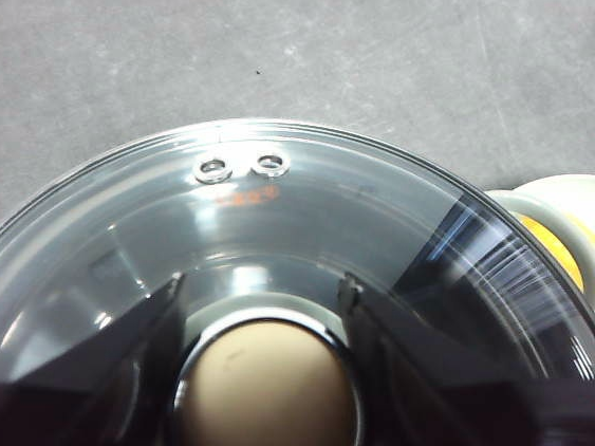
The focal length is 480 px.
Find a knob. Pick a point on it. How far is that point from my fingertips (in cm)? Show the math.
Where the fingertips would meet: at (264, 289), depth: about 13.3 cm
Knob: at (262, 388), depth: about 9.6 cm
Ahead = object depth - fingertip depth = 9.6 - 13.3 = -3.7 cm
Right of the fingertips: about 0.0 cm
Down from the fingertips: about 1.2 cm
Distance = sqrt(ahead^2 + right^2 + down^2) = sqrt((-3.7)^2 + 0.0^2 + 1.2^2) = 3.9 cm
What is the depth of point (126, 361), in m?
0.087
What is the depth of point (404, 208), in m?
0.166
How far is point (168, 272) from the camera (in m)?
0.162
